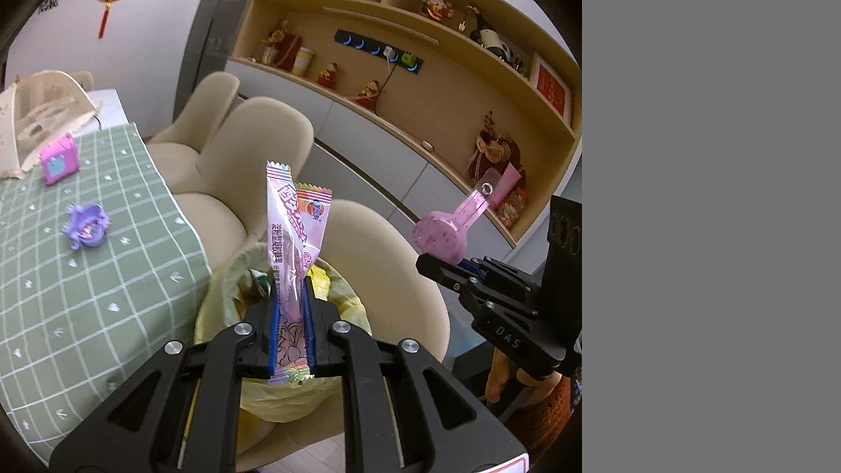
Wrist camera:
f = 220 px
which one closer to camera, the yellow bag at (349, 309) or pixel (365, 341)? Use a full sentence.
Of the yellow bag at (349, 309) and pixel (365, 341), the shallower in depth is pixel (365, 341).
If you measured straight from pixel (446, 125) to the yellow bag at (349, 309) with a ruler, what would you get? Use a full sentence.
From pixel (446, 125) to the yellow bag at (349, 309) it is 88.1 cm.
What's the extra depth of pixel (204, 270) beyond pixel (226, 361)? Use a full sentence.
From the camera, pixel (204, 270) is more distant than pixel (226, 361) by 25.0 cm.
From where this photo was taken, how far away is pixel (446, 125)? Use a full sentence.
The distance between the camera and pixel (446, 125) comes out to 68.3 cm.
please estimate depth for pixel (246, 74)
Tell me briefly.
In camera coordinates, pixel (246, 74) has a depth of 97.8 cm.
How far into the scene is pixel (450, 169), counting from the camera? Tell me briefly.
The distance between the lens and pixel (450, 169) is 62.0 cm.
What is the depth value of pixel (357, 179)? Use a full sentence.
Relative to the camera, pixel (357, 179) sits at a depth of 78.5 cm.
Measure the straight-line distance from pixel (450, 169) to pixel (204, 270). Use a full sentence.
Taking depth into account, pixel (450, 169) and pixel (204, 270) are 81.7 cm apart.
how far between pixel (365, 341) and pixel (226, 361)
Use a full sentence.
A string stretched from pixel (365, 341) to pixel (226, 361) would measure 4.8 cm.
